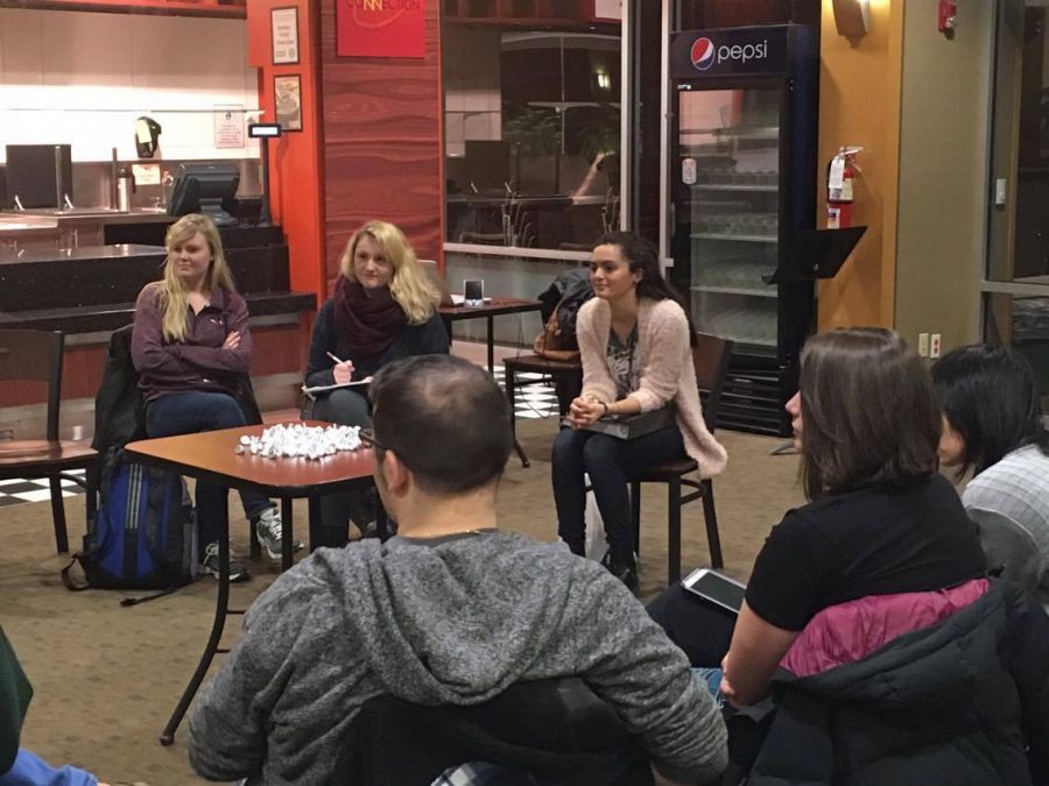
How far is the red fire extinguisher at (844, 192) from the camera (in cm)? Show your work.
Opposite edges: (847, 146), (834, 229)
Physical span ≈ 39.7 cm
Apparent span = √((847 - 834)² + (229 - 146)²) = 84 px
Focal length ≈ 1540 px
Distance = focal length × physical span / apparent span = 1540 × 39.7 / 84 = 727.8 cm
